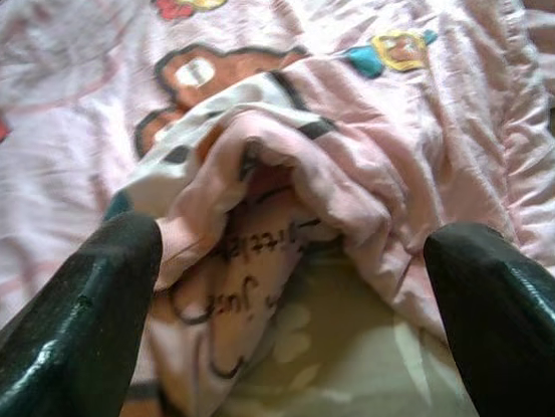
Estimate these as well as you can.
- the point at [413, 66] range from camera: 360 millimetres
- the blanket seen at [272, 186] distance to camera: 249 millimetres
- lens-to-point at [220, 72] distance: 419 millimetres
- lens-to-point at [367, 294] distance: 293 millimetres
- further back: the point at [112, 305] or the point at [47, 198]: the point at [47, 198]
- the blanket seen at [272, 186] distance from the point at [367, 294]: 112 millimetres
